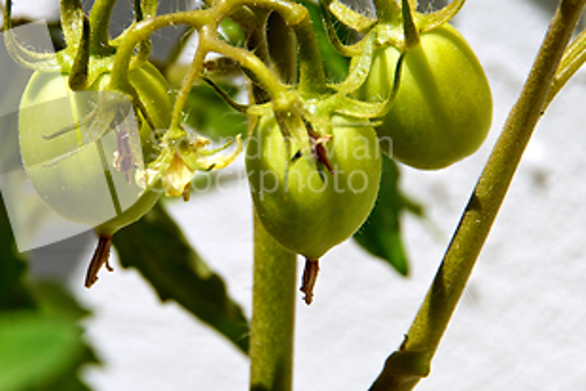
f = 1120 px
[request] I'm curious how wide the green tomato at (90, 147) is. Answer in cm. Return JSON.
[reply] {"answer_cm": 3.0}
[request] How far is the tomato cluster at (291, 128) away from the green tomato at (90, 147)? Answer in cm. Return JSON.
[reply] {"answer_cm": 4.2}
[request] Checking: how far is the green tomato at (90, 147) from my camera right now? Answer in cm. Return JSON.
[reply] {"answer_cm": 22.7}
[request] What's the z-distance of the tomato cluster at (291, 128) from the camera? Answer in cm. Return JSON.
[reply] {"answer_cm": 21.4}
